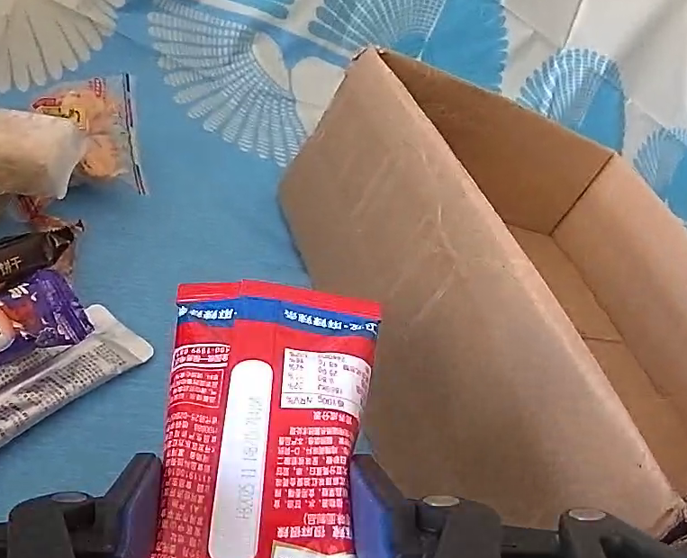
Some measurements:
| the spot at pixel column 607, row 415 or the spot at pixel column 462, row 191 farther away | The spot at pixel column 462, row 191 |
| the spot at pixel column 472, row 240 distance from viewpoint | 30.4 centimetres |
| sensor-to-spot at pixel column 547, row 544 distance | 9.5 centimetres |
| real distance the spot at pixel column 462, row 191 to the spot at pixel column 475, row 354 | 7.8 centimetres |
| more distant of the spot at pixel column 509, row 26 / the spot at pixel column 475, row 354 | The spot at pixel column 509, row 26 |
